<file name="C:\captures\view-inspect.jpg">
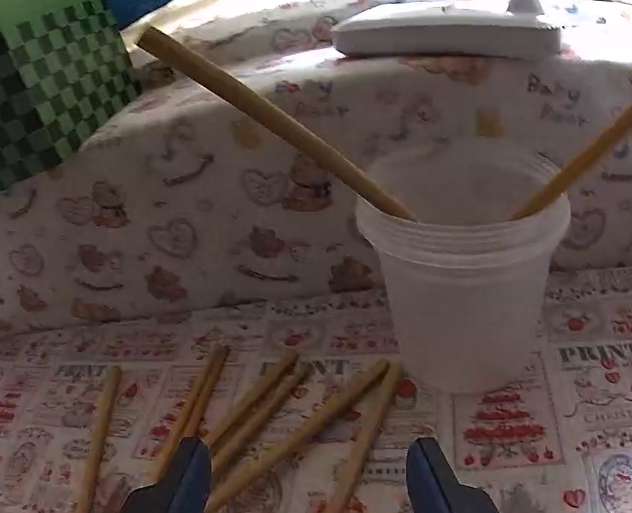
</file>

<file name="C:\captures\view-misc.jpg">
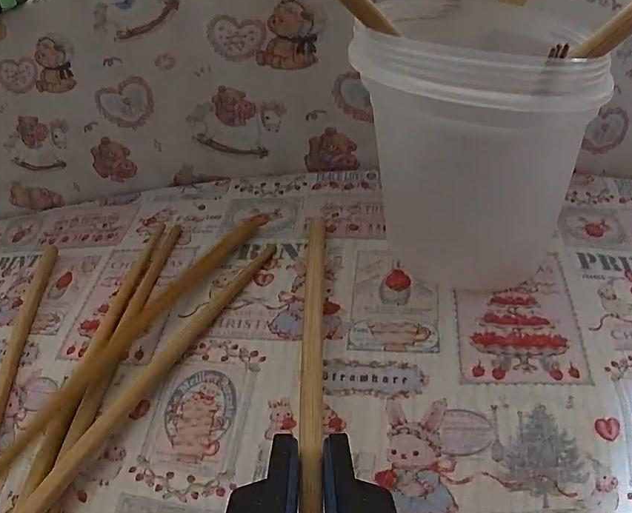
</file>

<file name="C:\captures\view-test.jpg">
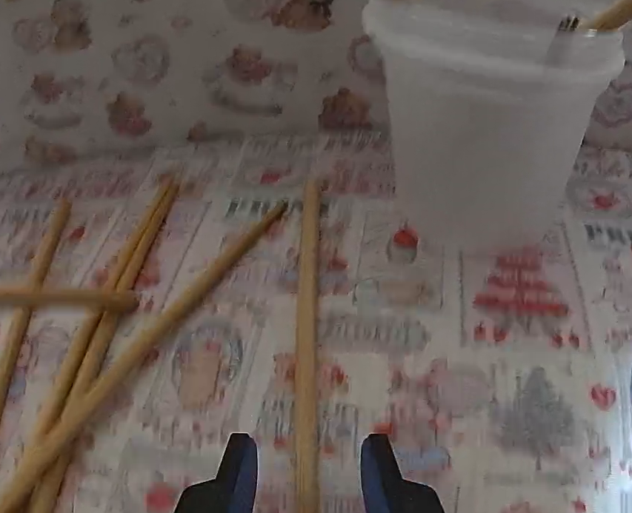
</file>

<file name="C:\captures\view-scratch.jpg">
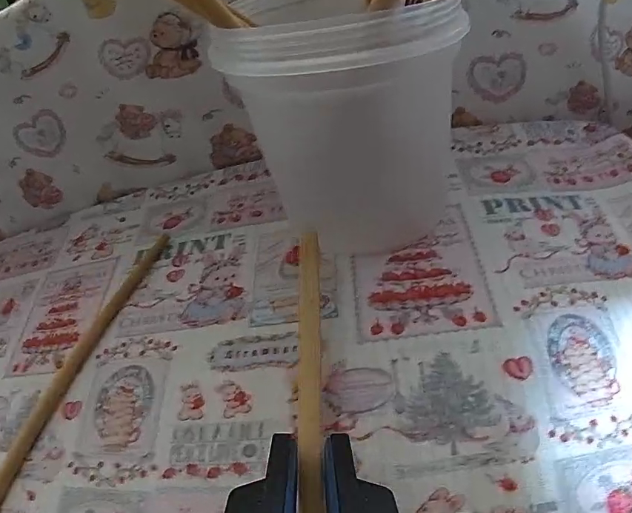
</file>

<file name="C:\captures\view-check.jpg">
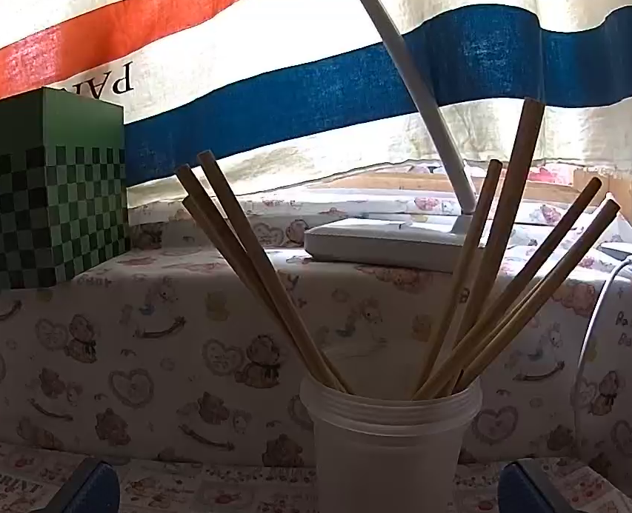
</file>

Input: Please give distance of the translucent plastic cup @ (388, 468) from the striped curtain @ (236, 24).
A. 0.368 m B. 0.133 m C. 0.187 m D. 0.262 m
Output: A
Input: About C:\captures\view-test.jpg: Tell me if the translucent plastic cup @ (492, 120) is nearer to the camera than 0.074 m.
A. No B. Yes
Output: A
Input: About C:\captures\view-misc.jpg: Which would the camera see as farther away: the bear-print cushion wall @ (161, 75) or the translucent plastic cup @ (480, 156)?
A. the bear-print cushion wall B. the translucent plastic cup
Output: A
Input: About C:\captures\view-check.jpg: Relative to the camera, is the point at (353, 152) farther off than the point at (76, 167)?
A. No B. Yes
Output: B
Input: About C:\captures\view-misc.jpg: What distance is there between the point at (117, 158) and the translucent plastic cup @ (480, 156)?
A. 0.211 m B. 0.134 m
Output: A
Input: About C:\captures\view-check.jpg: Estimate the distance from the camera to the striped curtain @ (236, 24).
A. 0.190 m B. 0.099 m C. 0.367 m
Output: C
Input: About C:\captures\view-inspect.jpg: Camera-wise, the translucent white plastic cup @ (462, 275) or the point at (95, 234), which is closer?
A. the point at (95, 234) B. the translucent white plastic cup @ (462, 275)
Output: B
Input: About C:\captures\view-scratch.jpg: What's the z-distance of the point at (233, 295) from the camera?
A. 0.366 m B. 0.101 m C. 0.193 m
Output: C
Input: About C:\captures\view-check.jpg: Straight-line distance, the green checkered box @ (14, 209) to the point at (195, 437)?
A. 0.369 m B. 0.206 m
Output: B
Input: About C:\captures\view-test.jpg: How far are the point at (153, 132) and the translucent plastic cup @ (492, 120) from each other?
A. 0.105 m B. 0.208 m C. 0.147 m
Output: B
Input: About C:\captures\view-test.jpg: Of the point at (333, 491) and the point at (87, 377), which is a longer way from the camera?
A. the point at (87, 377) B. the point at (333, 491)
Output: A
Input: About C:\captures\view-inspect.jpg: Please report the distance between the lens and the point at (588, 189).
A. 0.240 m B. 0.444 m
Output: A
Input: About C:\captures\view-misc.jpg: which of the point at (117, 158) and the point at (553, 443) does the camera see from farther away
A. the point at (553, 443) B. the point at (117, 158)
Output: B
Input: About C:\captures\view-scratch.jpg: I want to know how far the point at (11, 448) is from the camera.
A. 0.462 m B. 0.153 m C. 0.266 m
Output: B
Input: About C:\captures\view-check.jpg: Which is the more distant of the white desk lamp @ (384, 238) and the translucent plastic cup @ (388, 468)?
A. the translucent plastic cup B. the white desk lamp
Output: B
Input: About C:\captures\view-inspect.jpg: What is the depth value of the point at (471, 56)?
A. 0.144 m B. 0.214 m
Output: B
